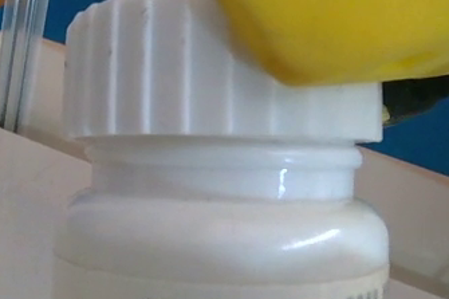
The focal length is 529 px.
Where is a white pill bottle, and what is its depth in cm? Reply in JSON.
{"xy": [220, 271], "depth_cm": 5.2}
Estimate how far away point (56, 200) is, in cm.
59.5
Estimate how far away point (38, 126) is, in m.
0.77
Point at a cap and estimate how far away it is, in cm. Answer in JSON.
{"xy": [173, 70], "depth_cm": 5.4}
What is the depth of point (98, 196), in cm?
6.1
